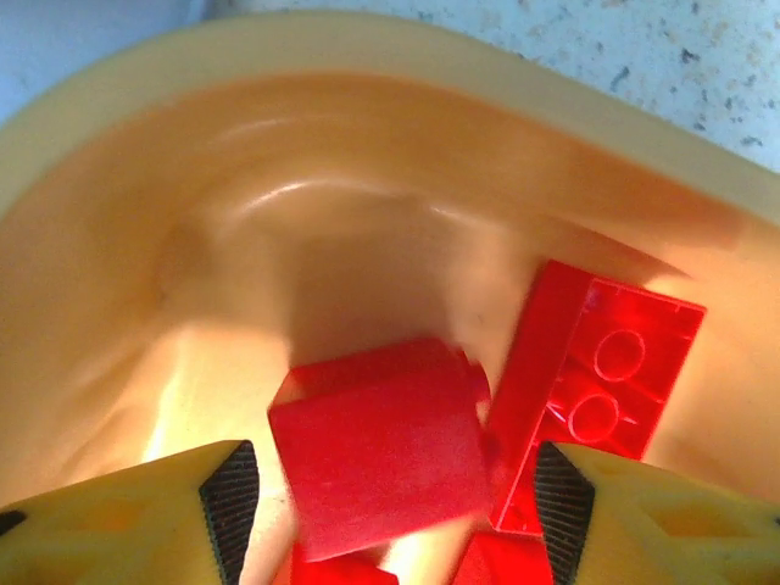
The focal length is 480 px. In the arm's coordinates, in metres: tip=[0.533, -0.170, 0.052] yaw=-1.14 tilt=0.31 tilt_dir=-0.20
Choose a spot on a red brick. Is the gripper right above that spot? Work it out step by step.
Red brick: pixel (379, 445)
Going straight down, the gripper lands at: (393, 458)
Error right in the picture ≈ -0.002 m
Error up in the picture ≈ 0.002 m
Picture right, in the arm's axes = (cos(yaw), sin(yaw)) = (cos(-1.14), sin(-1.14)) = (0.418, -0.909)
Picture up, in the arm's axes = (-sin(yaw), cos(yaw)) = (0.909, 0.418)
Move = error right × picture right + error up × picture up = -0.002 × (0.418, -0.909) + 0.002 × (0.909, 0.418) = (0.001, 0.003) m
Goal = tip + move = (0.533, -0.170) + (0.001, 0.003) = (0.534, -0.167) m
Length of the move = √(0.001² + 0.003²) = 0.003 m
Lined up (within 0.02 m)? 0.003 < 0.02, so yes
